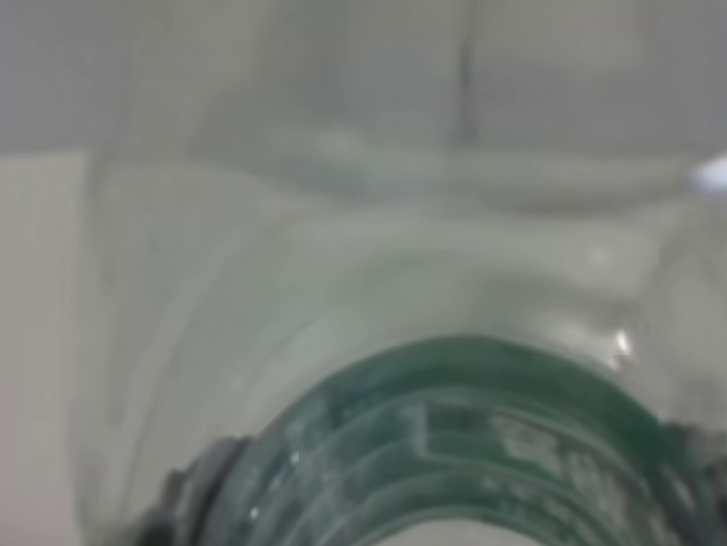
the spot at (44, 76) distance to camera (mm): 320
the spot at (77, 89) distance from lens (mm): 320
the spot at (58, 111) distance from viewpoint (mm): 320
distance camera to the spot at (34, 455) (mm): 249
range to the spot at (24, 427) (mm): 255
